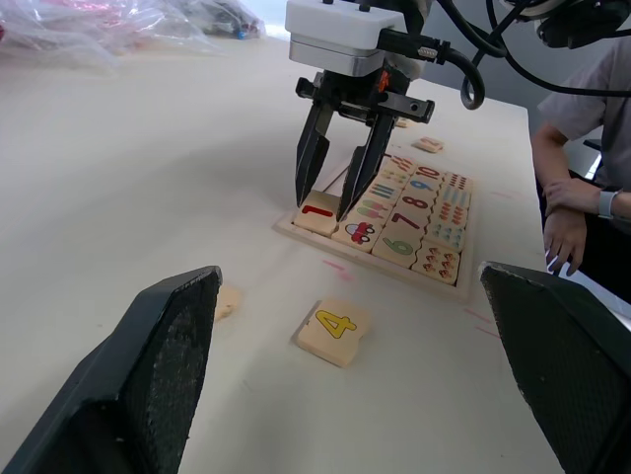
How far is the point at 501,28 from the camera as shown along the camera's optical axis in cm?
29.6

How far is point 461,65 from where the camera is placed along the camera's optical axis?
0.204 meters

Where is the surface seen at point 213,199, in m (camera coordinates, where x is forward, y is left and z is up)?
(0.272, 0.073, 0.026)

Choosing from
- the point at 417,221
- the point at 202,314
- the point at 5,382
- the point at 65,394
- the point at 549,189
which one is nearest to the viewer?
the point at 65,394

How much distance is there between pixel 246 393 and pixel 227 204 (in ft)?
0.479

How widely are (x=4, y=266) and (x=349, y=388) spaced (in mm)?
177

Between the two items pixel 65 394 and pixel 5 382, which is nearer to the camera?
pixel 65 394

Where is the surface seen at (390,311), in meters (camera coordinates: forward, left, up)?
(0.215, -0.041, -0.041)

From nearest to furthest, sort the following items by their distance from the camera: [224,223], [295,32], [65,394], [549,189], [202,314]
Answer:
[65,394] → [202,314] → [295,32] → [224,223] → [549,189]

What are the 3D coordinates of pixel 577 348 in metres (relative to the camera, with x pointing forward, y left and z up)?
(0.066, -0.045, -0.019)

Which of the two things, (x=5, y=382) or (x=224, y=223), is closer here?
(x=5, y=382)

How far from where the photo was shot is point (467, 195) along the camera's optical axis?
0.361 metres

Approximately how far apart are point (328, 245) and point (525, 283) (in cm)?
17.5

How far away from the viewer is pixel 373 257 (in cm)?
25.1

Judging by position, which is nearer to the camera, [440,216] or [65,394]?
[65,394]

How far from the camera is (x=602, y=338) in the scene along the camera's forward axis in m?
0.062

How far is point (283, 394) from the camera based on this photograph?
16.2cm

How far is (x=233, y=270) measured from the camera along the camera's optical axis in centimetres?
21.9

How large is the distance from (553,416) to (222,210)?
0.226 m

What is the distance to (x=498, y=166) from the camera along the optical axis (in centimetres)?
45.6

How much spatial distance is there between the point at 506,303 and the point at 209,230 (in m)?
0.191

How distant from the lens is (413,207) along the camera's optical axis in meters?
0.313

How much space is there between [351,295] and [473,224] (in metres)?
0.150
